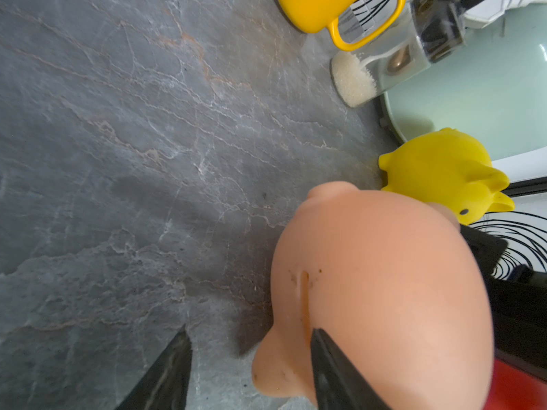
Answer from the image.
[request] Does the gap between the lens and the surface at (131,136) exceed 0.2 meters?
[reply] No.
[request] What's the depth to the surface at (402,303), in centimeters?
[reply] ~9.3 centimeters.
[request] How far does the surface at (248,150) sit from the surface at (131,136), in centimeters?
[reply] ~7.8 centimeters.
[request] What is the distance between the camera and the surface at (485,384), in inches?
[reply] ~4.0 inches.
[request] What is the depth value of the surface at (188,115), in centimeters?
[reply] ~13.7 centimeters.
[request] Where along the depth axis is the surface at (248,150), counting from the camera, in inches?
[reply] ~6.6 inches.
